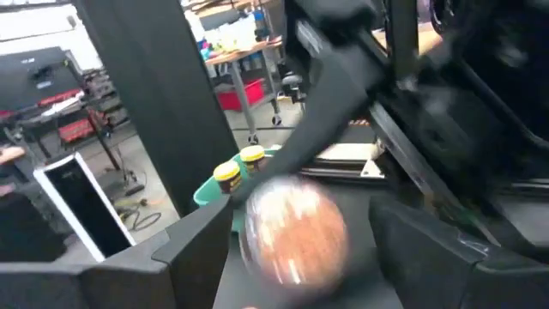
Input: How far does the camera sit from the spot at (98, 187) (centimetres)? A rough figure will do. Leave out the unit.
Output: 121
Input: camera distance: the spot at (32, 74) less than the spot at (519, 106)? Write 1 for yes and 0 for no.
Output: 0
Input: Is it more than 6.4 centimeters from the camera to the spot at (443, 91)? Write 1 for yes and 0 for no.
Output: 1
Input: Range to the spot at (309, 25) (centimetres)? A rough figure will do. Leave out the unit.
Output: 13
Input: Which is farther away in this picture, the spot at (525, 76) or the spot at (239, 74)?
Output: spot at (239, 74)
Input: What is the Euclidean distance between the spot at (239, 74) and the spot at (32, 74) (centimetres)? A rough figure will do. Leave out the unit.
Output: 190
